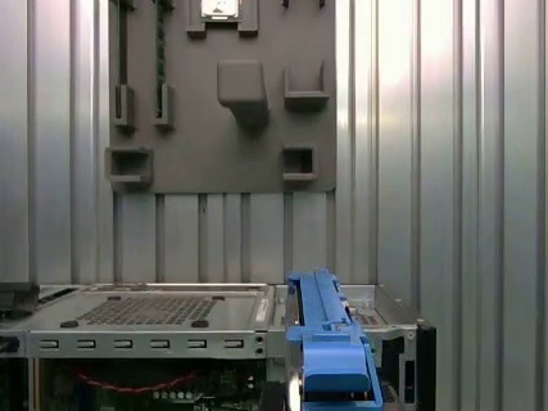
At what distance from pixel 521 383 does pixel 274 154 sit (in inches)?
12.57

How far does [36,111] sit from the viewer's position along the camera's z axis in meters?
0.482

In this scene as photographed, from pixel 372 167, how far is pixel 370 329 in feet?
0.673

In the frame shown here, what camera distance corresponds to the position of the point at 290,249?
0.475 m

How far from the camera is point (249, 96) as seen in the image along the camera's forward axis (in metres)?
0.328

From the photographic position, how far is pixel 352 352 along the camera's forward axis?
0.440 feet

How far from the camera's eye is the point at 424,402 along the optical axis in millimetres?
303

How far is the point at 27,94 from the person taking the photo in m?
0.482

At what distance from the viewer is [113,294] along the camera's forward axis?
41.5cm

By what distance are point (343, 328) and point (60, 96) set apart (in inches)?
16.39

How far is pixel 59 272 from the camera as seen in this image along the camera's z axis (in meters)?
0.482

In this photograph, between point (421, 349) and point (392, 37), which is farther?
point (392, 37)

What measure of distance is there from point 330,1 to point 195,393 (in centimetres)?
37.8

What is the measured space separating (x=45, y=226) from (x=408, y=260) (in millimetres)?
341

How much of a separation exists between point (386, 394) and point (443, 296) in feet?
1.177

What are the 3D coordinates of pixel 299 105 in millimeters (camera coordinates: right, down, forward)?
(23, -88, 452)

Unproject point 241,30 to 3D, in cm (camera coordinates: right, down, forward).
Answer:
(-2.8, -15.6, 45.5)

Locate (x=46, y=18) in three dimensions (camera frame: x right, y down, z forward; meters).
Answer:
(-0.211, -0.174, 0.481)

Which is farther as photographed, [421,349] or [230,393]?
[230,393]

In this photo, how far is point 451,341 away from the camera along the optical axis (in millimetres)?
470

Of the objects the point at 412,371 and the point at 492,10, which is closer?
the point at 412,371
